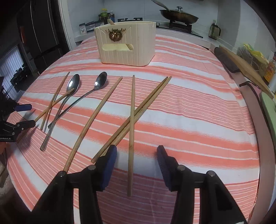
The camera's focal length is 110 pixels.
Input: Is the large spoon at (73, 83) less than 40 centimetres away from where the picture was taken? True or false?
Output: true
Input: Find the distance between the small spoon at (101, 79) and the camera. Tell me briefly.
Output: From the lens, the small spoon at (101, 79) is about 21.7 centimetres away.
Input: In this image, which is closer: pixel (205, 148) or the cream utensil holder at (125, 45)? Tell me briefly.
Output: Of pixel (205, 148) and the cream utensil holder at (125, 45), the shallower in depth is pixel (205, 148).
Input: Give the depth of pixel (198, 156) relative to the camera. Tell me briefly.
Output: Pixel (198, 156) sits 13.1 centimetres from the camera.
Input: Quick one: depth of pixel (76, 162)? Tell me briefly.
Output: The range from the camera to pixel (76, 162) is 13.1 centimetres.
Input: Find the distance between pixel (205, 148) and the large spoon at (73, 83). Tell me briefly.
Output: The distance separating pixel (205, 148) and the large spoon at (73, 83) is roughly 30.6 centimetres.
